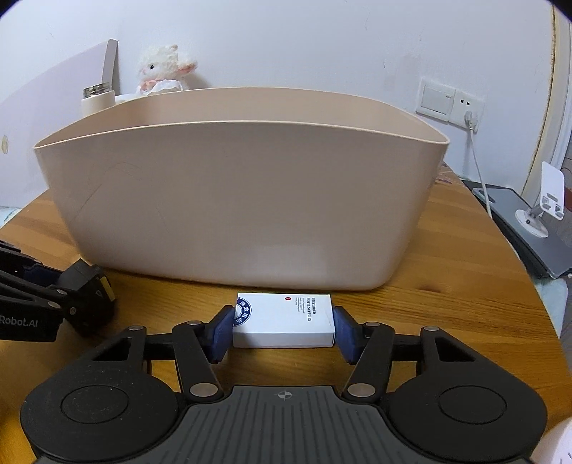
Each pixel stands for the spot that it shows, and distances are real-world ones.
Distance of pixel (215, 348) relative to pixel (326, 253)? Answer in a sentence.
It's about 8.2 cm.
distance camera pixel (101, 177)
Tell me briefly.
Estimated at 11.8 cm.
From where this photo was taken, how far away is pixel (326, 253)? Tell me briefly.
Depth: 15.0 cm.
